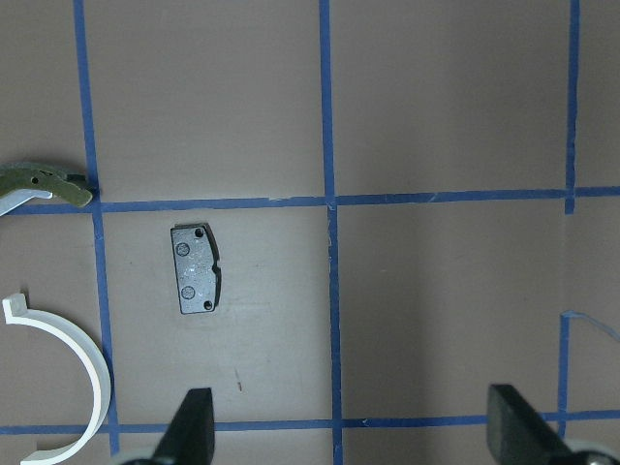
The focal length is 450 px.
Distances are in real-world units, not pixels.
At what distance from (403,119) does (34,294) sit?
0.420 meters

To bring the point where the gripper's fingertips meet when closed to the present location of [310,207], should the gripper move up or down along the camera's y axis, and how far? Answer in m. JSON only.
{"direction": "up", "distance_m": 0.084}

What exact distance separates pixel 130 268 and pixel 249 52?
249 mm

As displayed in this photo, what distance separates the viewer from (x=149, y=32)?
438 millimetres

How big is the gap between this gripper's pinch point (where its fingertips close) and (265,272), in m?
0.311

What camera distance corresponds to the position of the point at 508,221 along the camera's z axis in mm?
458

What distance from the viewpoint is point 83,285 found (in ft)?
1.532

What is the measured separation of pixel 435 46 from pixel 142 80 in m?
0.289

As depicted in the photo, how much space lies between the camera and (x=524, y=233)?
1.506 ft

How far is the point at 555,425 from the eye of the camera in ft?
1.579

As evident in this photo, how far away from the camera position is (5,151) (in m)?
0.452

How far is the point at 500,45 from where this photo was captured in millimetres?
439

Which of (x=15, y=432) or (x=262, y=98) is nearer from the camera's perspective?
(x=262, y=98)

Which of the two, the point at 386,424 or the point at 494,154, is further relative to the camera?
the point at 386,424

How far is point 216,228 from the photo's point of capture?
460mm

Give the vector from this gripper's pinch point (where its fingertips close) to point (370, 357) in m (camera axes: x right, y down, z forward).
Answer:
(0.049, 0.073, 0.314)

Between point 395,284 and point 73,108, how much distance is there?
0.370 m

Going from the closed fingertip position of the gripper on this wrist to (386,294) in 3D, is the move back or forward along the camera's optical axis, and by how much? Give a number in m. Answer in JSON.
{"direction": "forward", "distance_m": 0.306}

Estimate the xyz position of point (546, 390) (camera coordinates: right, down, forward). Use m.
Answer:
(0.249, 0.167, 0.477)

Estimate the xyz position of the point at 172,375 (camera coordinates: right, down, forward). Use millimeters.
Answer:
(-148, 150, 477)

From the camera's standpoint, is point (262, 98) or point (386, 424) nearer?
point (262, 98)

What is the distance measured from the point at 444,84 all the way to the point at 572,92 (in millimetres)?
127

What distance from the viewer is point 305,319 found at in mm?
470

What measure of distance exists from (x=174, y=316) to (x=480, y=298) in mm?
319

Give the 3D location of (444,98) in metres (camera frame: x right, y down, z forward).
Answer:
(0.130, -0.135, 0.444)
